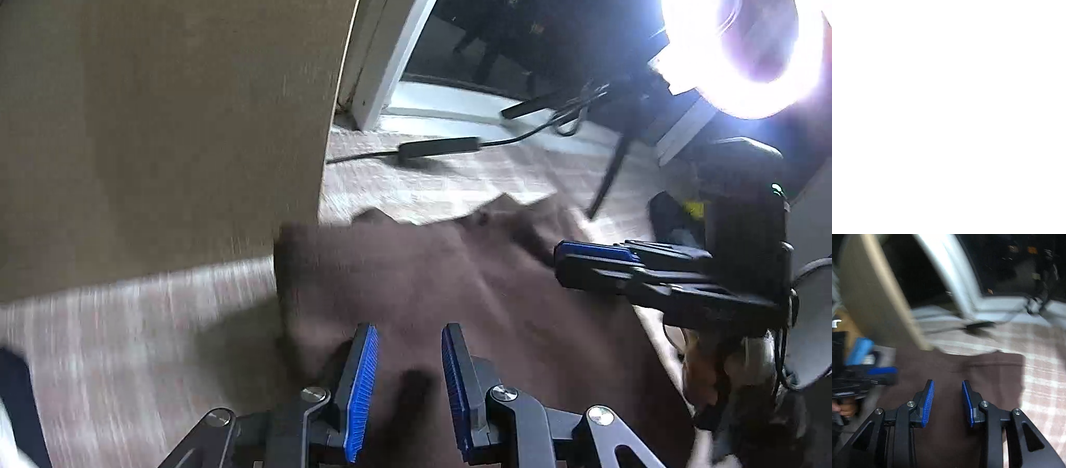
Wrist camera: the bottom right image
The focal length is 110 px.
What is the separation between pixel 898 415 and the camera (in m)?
0.061

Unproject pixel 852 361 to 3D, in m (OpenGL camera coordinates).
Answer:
(-0.332, -0.034, -0.274)

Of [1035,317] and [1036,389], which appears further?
[1035,317]

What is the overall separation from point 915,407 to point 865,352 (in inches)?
13.68

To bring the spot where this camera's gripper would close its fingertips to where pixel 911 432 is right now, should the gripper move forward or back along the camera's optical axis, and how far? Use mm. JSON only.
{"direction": "back", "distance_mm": 77}

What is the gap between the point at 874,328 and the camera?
29.1 cm

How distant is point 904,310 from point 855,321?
1.260 feet

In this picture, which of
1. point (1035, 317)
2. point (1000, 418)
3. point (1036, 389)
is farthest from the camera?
point (1035, 317)

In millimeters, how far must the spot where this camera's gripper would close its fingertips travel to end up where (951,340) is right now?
141

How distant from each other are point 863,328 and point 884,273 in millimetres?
338

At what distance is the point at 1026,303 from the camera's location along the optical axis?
8.09 inches

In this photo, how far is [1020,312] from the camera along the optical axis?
209 millimetres

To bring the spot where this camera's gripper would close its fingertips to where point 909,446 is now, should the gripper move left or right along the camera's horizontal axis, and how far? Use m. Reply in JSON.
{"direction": "left", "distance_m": 0.020}

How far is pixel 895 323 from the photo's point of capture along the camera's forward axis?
0.701 ft

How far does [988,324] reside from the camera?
0.215m

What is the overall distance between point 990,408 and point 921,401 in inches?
2.17

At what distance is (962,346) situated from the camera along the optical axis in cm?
23.1

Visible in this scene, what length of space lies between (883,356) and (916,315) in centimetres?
18.6

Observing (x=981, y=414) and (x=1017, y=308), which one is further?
(x=1017, y=308)

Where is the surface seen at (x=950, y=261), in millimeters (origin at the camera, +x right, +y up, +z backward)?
(4, 173, -164)

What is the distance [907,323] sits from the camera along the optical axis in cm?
20.4

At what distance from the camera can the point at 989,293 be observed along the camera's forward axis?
24.3 centimetres

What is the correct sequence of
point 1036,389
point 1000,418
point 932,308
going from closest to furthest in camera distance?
point 1000,418
point 1036,389
point 932,308

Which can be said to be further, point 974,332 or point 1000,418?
point 974,332

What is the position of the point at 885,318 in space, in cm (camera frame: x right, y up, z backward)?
(-14.2, 7.5, -21.3)

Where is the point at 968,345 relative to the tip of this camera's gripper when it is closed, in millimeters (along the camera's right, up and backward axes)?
(40, 52, -98)

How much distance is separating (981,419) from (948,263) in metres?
0.239
